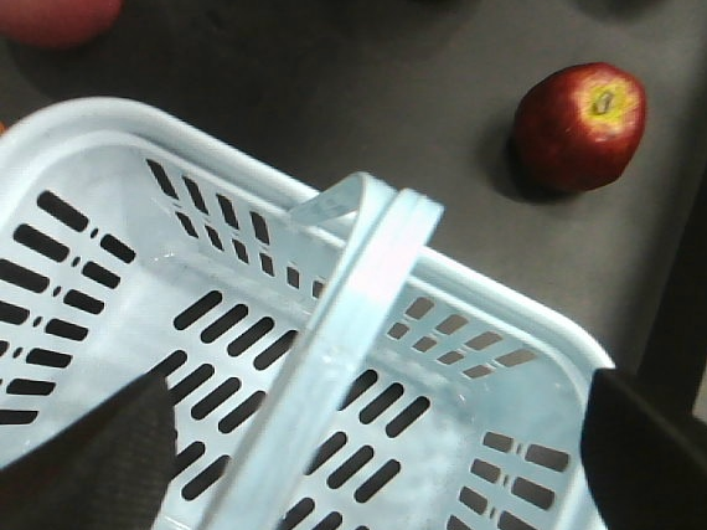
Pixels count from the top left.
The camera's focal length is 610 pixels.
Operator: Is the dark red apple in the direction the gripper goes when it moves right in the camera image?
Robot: yes
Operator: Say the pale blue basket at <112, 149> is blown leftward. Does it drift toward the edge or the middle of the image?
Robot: the edge
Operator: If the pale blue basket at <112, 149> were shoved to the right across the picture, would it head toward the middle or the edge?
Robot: the middle
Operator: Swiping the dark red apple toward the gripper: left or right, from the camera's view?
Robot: left
